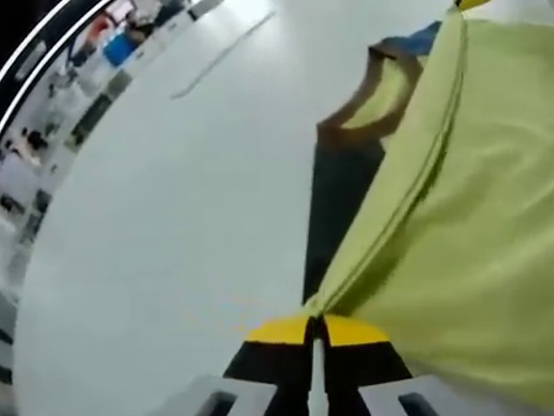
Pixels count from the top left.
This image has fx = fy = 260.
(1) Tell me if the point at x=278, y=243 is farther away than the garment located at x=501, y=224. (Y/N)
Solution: Y.
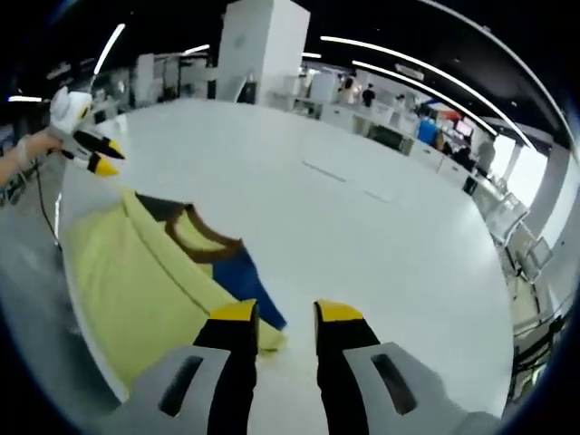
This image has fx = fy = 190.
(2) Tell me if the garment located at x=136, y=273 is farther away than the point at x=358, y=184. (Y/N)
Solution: N.
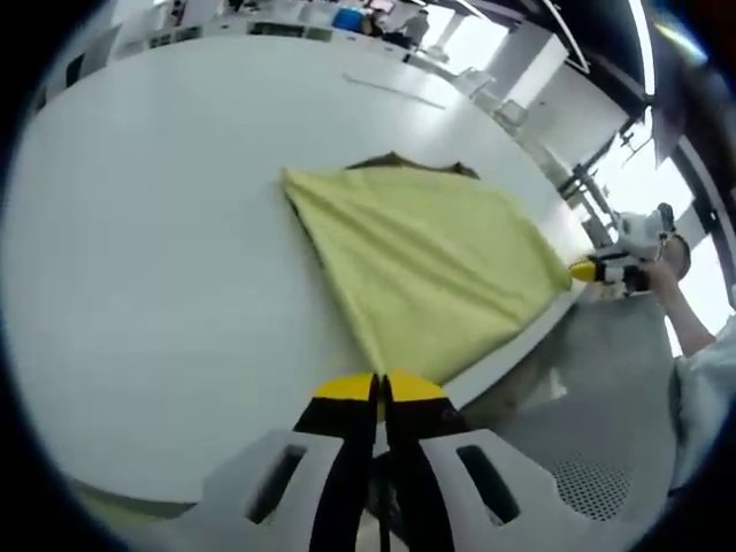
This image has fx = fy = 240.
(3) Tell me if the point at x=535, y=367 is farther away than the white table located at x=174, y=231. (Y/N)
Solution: Y.
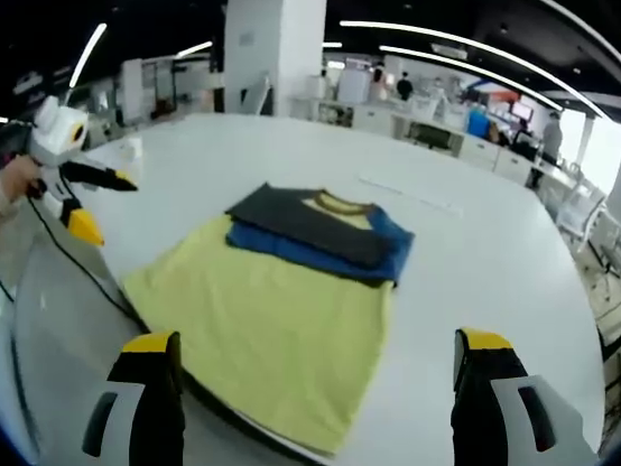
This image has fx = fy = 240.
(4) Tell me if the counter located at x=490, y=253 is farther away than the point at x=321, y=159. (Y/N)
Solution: N.
